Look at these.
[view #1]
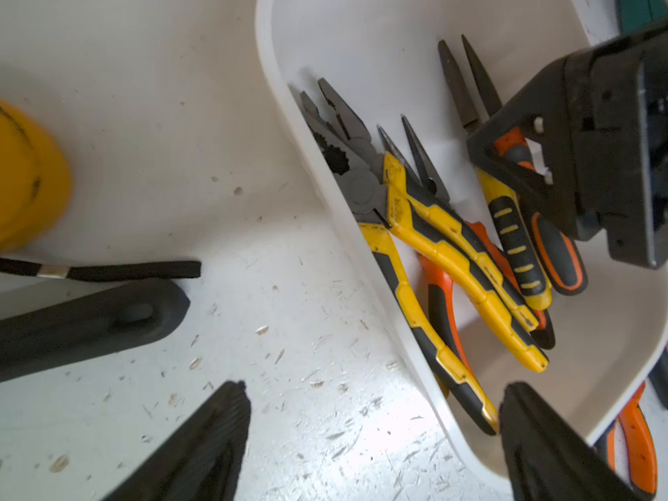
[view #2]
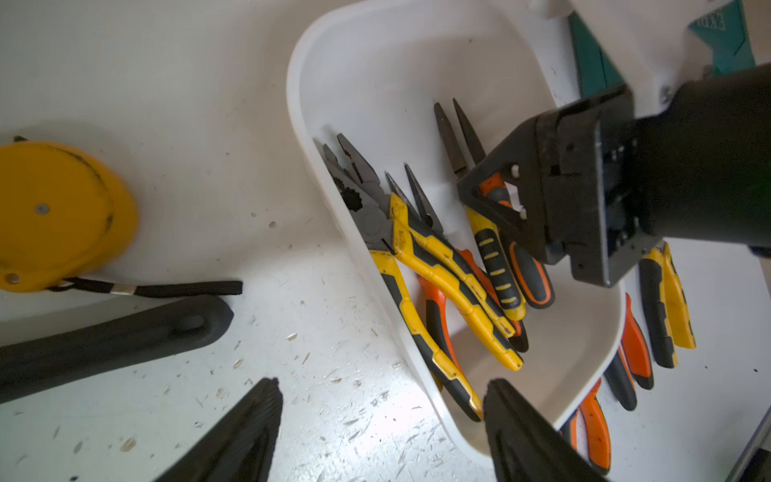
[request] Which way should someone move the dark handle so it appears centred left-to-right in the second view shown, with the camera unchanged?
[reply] right
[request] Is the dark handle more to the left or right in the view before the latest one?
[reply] left
